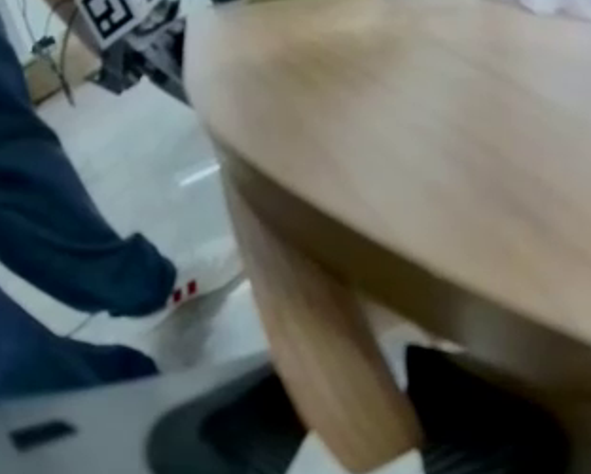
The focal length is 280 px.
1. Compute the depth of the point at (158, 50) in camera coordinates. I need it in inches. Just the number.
11.3
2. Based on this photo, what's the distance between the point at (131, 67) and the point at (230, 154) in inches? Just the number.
12.0
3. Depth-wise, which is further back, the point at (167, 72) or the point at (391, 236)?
point at (167, 72)
